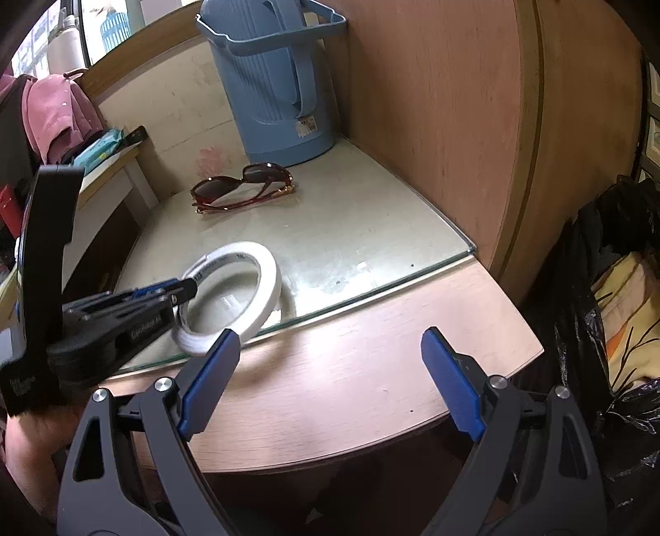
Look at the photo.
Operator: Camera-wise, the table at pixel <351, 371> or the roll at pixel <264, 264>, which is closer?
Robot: table
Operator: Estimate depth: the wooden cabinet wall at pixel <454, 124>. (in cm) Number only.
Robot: 15
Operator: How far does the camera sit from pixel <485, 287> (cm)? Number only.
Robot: 16
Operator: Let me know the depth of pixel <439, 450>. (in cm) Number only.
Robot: 49
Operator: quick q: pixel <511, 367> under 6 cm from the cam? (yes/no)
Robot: no
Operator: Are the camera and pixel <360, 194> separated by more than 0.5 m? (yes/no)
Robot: no
